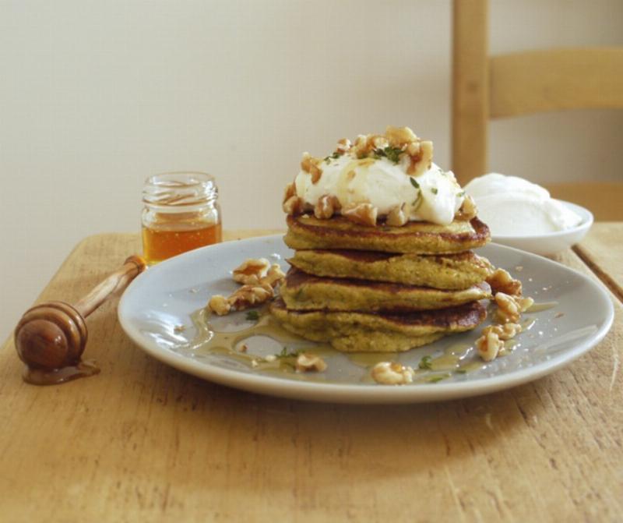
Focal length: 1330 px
the pancake at 378,326 depth from viewpoint - 0.651 meters
the white bowl at 550,238 ↔ the glass honey jar at 179,214 distance - 0.241 meters
